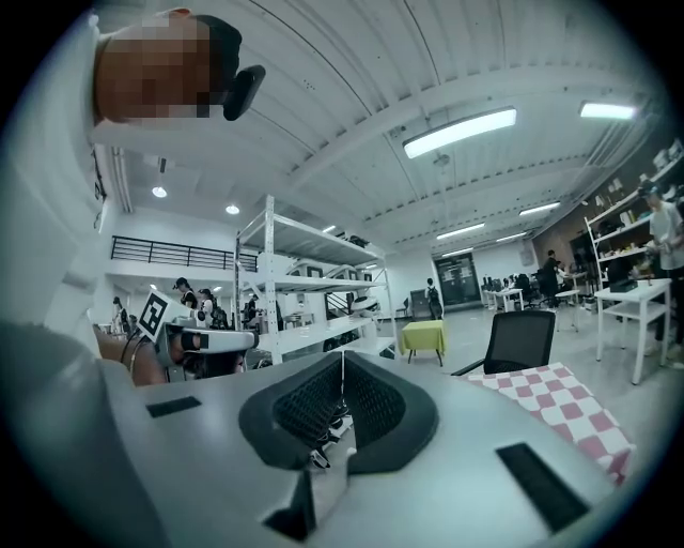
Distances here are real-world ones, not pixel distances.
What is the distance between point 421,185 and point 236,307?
307.0 cm

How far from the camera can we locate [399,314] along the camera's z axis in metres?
5.588

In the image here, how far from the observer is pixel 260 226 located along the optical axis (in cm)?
111.2

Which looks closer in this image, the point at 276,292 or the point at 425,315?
the point at 276,292

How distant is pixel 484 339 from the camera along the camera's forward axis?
2.594 metres

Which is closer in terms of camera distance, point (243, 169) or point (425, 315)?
point (243, 169)

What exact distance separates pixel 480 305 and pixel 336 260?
19.148 ft

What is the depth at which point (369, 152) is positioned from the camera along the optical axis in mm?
1700

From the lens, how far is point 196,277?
5.000 m

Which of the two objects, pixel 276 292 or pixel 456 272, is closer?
pixel 276 292

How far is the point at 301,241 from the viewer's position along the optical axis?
4.993ft

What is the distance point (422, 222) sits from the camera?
3.757 m

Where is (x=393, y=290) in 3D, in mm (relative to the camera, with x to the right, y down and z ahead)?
(1899, 637, 5825)

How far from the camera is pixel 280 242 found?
4.799ft

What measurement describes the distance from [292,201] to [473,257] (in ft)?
20.516

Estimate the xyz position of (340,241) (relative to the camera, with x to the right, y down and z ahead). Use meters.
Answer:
(-0.023, -0.330, 1.642)

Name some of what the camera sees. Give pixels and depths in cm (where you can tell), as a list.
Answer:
- yellow-green table (424, 337): 228.4 cm
- black office chair (521, 339)

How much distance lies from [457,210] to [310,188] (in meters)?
3.370
